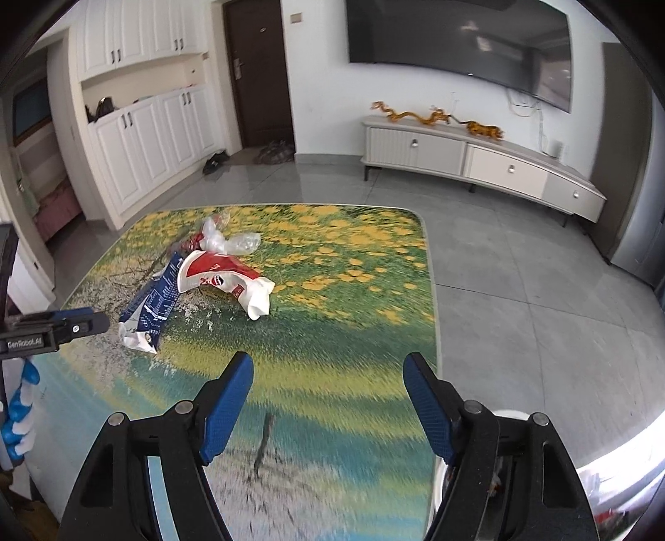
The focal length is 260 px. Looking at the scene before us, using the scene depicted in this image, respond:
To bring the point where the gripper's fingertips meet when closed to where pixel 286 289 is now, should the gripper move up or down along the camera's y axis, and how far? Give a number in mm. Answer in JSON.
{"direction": "up", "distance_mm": 38}

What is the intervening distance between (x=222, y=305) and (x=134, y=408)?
0.488 feet

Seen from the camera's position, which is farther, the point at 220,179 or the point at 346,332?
the point at 220,179

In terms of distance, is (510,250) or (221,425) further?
(510,250)

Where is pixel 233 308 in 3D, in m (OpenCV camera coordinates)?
(-0.100, 0.019, 0.258)

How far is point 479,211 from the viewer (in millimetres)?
1290

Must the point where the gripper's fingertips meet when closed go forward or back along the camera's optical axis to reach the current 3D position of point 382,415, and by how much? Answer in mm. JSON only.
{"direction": "forward", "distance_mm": 43}

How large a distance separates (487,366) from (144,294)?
0.848 metres

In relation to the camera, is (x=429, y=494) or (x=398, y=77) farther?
(x=398, y=77)

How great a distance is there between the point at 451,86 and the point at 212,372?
1870mm

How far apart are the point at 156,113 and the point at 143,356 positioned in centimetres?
237.7

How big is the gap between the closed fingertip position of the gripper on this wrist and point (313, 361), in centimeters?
8.5

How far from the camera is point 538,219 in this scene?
1252 millimetres

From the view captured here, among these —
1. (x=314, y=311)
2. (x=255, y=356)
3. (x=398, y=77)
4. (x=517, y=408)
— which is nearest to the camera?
(x=255, y=356)

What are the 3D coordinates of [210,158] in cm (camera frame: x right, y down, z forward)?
(-116.7, -130.4, 210.9)

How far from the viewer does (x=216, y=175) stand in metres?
1.972

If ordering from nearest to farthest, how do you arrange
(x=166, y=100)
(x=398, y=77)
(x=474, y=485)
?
1. (x=474, y=485)
2. (x=398, y=77)
3. (x=166, y=100)

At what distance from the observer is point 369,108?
4.643ft

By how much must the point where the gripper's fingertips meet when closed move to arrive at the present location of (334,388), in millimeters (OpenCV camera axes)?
(4, 41, 62)

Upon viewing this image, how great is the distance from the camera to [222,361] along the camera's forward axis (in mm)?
214

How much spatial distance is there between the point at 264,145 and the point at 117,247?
2.565m

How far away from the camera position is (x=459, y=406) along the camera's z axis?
0.234 ft

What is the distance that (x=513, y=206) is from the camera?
134.6cm

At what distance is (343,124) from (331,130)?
0.375 ft

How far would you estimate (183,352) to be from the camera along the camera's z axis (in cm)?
22.1

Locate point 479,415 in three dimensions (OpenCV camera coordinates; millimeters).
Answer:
(49, 41, 65)

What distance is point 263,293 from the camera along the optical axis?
0.235 meters
